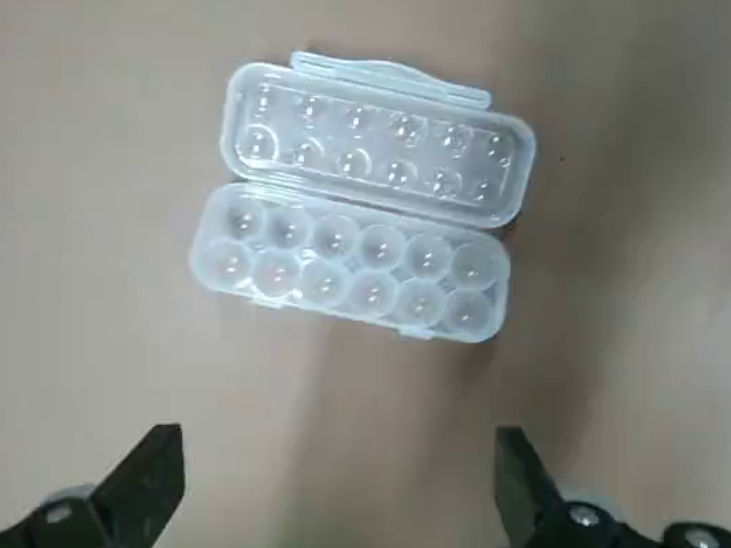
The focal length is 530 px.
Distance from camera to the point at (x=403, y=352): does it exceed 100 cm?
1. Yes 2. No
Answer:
2.
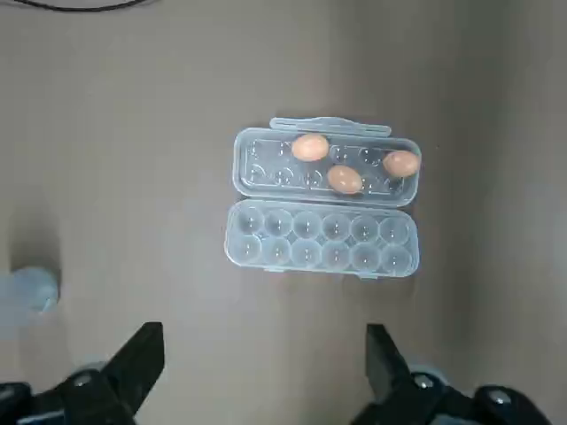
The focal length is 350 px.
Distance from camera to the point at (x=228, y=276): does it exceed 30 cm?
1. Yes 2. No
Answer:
1.
